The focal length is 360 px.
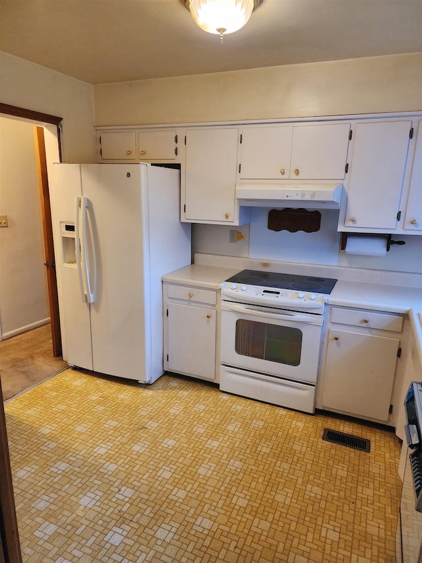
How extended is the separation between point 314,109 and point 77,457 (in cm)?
277

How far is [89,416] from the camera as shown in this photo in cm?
254

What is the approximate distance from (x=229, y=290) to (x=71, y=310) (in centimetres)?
135

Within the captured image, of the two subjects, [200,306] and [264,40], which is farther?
[200,306]

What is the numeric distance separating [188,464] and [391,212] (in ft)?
6.88

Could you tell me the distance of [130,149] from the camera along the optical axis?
321 centimetres

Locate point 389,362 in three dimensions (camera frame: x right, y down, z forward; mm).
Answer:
(1148, 522, 2311)

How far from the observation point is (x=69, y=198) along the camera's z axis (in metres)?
2.78

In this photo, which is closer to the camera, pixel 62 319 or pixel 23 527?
pixel 23 527

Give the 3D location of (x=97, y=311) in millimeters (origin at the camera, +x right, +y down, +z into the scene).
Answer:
(-912, 239, 2893)

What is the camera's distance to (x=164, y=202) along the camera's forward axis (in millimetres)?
2846

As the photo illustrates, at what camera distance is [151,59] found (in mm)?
2527

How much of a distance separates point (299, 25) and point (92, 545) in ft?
9.19

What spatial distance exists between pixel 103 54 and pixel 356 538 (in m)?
3.21

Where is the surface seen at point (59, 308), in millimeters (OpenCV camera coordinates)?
(-1355, 242, 3213)

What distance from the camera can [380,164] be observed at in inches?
95.7

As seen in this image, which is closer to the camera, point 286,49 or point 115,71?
point 286,49

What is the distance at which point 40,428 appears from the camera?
2404mm

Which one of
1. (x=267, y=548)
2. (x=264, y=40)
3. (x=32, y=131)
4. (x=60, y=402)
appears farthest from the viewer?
(x=32, y=131)

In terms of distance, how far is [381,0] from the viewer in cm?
167

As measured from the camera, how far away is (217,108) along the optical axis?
111 inches

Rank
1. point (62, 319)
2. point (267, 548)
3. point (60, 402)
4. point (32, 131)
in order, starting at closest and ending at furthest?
point (267, 548) < point (60, 402) < point (62, 319) < point (32, 131)

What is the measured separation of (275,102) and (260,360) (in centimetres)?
191
